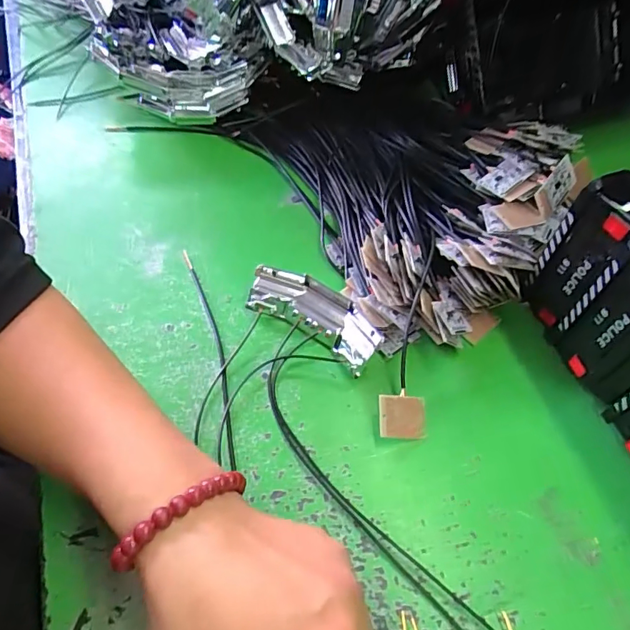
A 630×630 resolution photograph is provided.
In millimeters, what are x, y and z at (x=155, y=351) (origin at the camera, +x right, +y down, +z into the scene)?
(-108, 24, 326)

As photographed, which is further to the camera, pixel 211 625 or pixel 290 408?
pixel 290 408

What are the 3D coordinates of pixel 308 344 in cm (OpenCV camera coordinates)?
(-0.5, 2.0, 32.8)

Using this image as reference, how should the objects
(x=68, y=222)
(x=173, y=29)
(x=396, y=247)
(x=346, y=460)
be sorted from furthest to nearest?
(x=173, y=29)
(x=68, y=222)
(x=396, y=247)
(x=346, y=460)

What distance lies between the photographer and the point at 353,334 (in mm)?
317

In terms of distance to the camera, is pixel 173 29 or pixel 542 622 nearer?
pixel 542 622

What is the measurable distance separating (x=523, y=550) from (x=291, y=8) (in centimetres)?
40.5

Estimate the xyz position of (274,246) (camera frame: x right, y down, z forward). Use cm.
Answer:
(-3.3, -5.6, 38.8)

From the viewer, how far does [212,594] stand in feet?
0.588

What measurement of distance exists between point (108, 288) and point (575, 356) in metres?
0.325

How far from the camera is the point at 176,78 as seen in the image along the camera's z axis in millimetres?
436

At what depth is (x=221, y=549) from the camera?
18.7 centimetres

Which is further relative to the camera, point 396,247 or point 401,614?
point 396,247

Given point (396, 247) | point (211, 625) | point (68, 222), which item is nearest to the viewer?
point (211, 625)

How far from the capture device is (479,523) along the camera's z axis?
0.273 metres

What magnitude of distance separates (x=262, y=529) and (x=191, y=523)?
0.031m

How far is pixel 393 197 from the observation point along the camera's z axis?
14.61 inches

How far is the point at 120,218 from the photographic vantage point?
0.397 m

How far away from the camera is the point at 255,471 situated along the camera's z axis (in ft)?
0.927

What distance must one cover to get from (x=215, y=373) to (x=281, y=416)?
0.174ft

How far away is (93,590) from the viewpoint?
0.814 ft

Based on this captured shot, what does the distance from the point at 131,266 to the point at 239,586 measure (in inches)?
10.09

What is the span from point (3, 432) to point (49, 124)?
0.359 metres
